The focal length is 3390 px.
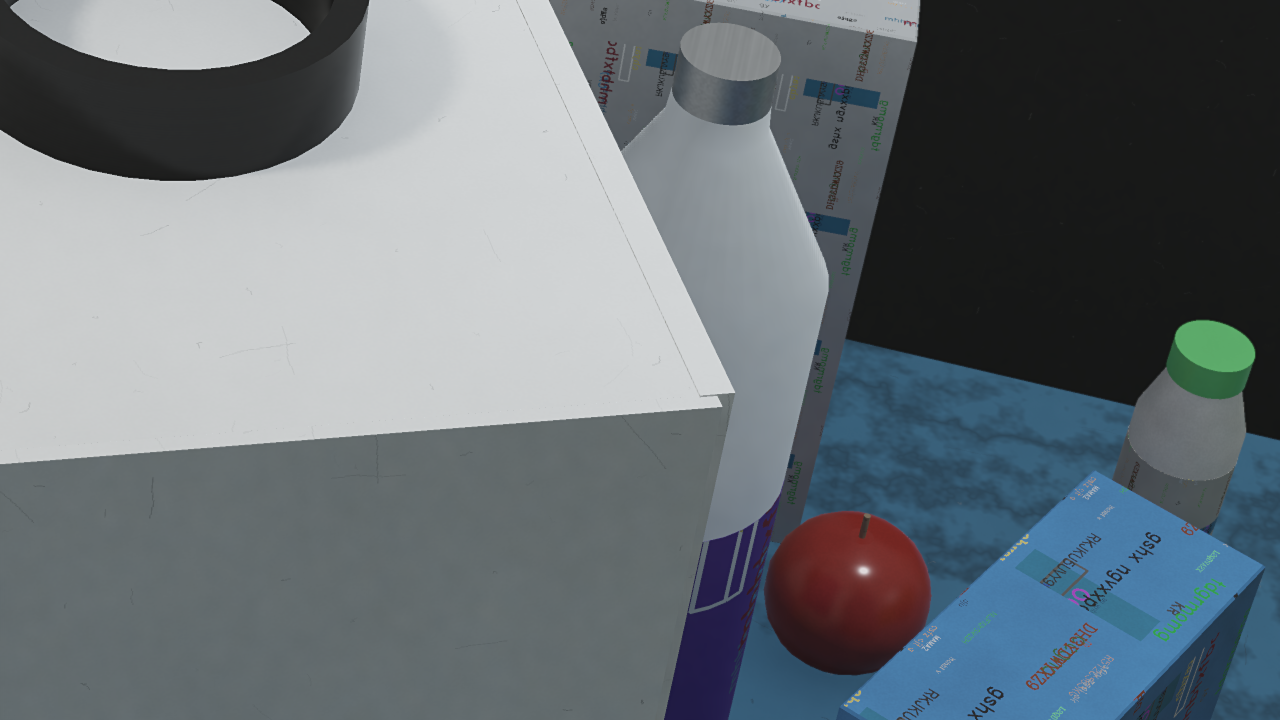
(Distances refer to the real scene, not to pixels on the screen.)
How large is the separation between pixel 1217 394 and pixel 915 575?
0.130m

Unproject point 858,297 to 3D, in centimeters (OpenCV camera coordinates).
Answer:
(11.5, -3.3, 177.7)

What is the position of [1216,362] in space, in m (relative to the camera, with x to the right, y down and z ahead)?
(0.211, 0.001, 1.237)

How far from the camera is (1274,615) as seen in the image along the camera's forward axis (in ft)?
4.306

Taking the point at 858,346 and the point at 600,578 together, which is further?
the point at 858,346

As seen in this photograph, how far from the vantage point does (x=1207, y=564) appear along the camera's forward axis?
103.9 centimetres

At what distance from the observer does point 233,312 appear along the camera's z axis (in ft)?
2.296

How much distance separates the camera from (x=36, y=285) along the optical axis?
69.7 cm

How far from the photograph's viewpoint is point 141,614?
690 millimetres

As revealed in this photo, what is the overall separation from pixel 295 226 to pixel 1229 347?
59.6 cm

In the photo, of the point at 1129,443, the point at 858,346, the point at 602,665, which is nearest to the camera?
the point at 602,665

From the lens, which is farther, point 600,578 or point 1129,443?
point 1129,443

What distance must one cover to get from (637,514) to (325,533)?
68 mm

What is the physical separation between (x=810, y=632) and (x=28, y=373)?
58.2 cm

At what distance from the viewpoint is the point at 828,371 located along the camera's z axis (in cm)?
124.7

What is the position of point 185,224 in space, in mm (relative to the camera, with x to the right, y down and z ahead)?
(-97, -29, 720)

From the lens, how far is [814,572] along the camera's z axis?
1218mm

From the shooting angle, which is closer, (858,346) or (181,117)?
(181,117)

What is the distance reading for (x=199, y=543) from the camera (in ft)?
2.238

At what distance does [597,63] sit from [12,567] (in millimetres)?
535

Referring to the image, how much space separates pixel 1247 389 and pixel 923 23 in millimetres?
272

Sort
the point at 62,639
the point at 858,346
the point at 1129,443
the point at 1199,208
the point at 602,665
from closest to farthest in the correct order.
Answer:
the point at 62,639 → the point at 602,665 → the point at 1129,443 → the point at 858,346 → the point at 1199,208

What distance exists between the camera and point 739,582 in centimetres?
108.7
